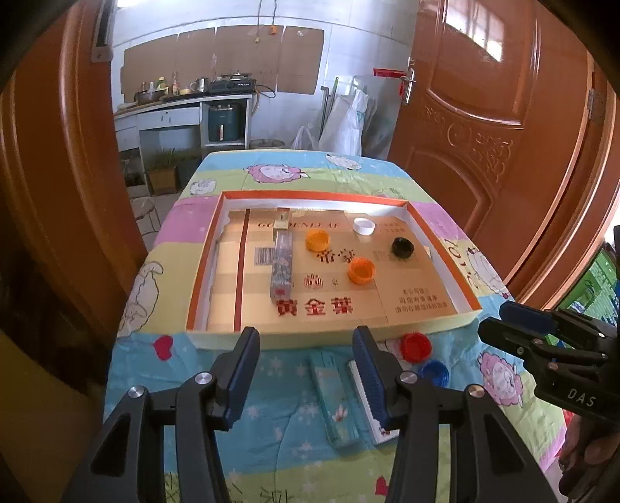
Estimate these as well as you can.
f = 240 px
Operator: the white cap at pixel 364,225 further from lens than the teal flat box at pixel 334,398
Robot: Yes.
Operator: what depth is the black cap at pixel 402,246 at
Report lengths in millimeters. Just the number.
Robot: 296
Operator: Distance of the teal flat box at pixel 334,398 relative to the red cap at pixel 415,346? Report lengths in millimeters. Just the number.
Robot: 98
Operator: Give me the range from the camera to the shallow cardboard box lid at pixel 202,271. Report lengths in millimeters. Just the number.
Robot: 218
